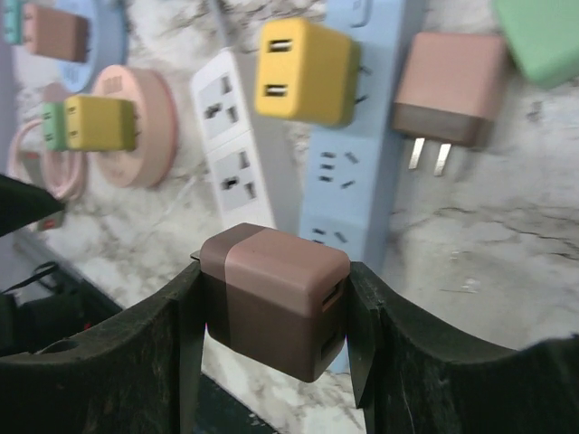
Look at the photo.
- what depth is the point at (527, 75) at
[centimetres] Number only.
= 14.6
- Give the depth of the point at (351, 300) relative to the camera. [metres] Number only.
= 0.125
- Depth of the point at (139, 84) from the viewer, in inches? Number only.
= 12.7
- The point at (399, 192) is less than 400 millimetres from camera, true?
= Yep.
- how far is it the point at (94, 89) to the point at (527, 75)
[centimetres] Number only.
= 36.0
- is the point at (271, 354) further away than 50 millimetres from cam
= Yep.
